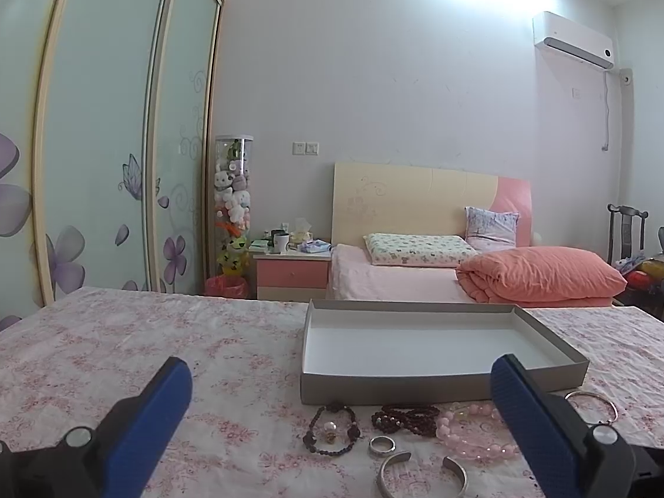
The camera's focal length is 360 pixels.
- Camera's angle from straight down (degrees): 78
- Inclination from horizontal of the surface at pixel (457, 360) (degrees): 1
